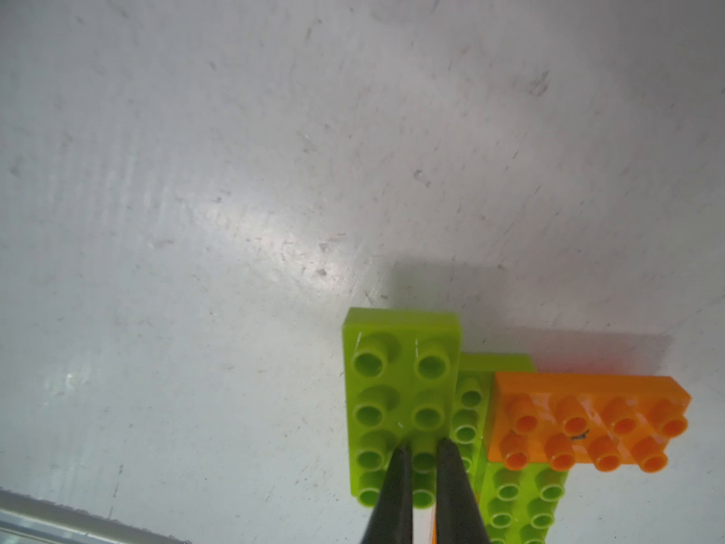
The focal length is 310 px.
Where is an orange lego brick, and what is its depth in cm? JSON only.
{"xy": [560, 420], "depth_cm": 9.9}
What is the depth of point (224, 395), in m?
0.123
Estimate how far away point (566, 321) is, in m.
0.113
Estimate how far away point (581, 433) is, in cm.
10.2
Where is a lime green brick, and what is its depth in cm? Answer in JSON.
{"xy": [400, 344], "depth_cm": 8.2}
